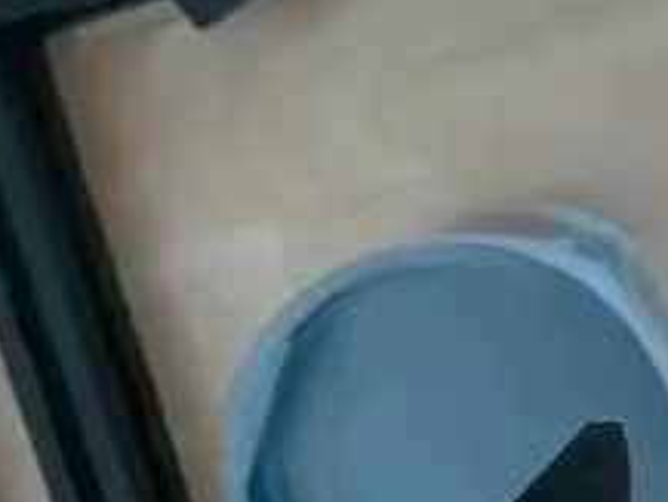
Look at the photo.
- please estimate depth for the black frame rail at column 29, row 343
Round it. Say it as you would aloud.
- Twenty-three centimetres.
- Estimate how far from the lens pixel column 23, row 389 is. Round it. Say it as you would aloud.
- Twenty-three centimetres.
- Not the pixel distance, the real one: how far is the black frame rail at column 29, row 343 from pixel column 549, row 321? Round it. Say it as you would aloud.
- Thirteen centimetres.
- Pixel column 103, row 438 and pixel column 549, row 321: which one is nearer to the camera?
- Pixel column 549, row 321.
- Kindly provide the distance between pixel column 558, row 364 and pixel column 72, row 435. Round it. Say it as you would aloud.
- Thirteen centimetres.
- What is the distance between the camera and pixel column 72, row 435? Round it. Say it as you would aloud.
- Twenty-three centimetres.
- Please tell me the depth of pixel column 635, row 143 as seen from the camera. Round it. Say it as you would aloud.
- Twenty centimetres.
